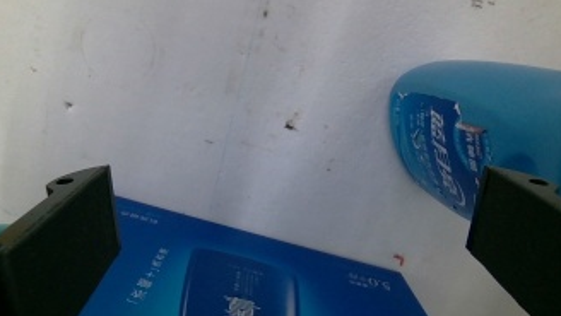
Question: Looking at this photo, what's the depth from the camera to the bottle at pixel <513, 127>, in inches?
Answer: Roughly 5.4in from the viewpoint.

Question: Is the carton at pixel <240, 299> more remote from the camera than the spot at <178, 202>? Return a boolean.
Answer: false

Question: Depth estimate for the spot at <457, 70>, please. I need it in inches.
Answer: The spot at <457, 70> sits about 7.7in away.

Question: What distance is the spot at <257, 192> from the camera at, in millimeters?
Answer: 274mm or so.

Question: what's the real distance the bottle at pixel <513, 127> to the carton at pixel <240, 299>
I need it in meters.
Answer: It's about 0.146m.

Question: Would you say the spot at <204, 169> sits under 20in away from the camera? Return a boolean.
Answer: true

